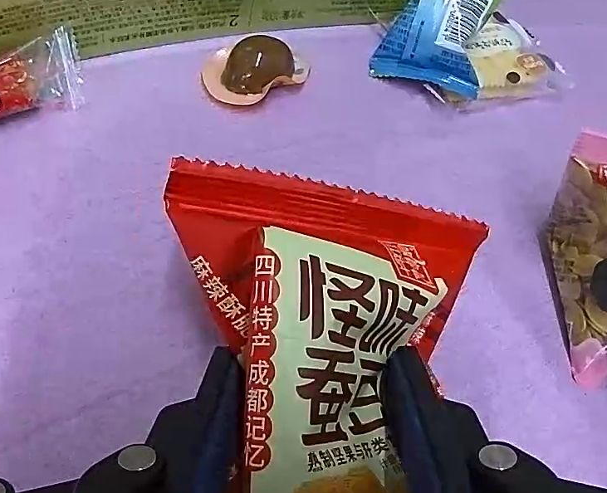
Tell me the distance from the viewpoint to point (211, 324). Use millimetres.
138 millimetres
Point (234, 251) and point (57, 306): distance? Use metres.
0.06 metres
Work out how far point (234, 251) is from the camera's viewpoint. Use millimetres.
110 millimetres
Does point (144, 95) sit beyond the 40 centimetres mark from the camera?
no
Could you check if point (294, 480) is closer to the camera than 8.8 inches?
yes
